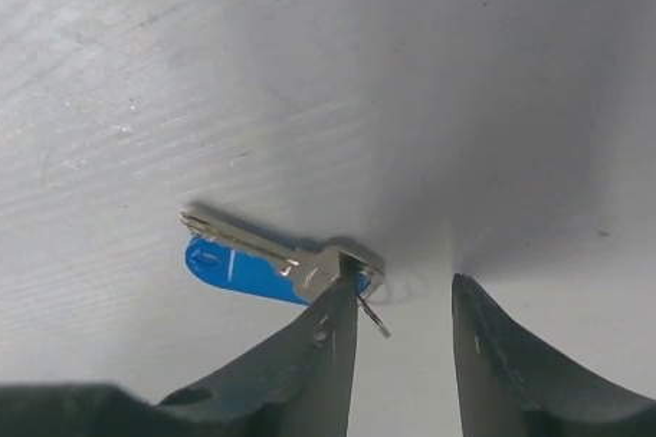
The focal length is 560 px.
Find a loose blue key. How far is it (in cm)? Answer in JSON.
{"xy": [240, 269], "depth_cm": 15.1}
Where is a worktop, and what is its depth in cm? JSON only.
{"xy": [636, 43], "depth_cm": 9.8}
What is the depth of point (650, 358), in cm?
18.3
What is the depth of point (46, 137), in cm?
12.2
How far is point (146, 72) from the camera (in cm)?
10.8
